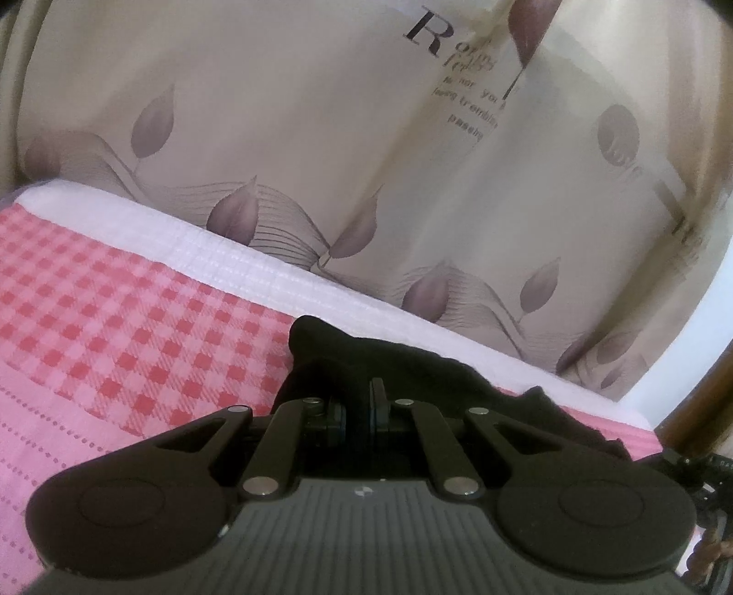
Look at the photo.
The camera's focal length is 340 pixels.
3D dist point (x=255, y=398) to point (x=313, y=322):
0.080 m
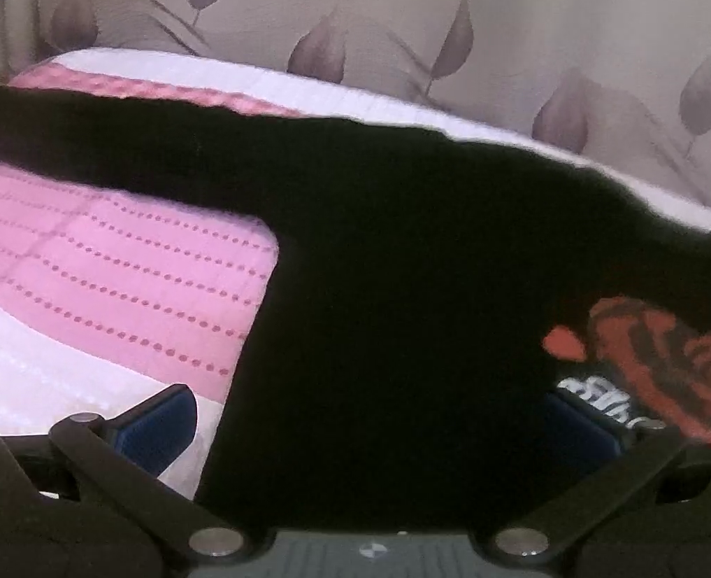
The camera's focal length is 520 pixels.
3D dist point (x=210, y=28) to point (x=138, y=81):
0.115 m
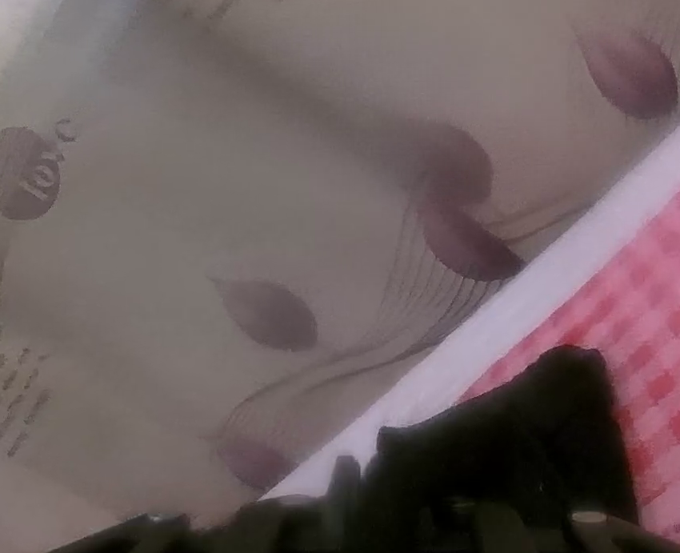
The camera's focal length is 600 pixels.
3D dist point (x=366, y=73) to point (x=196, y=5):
0.104 m
